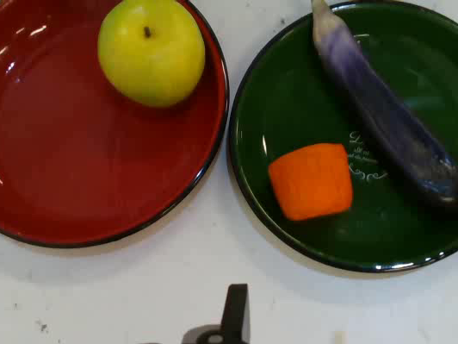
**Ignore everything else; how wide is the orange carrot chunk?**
2.3 inches

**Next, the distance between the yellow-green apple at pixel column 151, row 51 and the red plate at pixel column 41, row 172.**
5.9 inches

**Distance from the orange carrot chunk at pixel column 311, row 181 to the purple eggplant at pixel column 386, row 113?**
3.4 inches

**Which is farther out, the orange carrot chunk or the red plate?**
the red plate

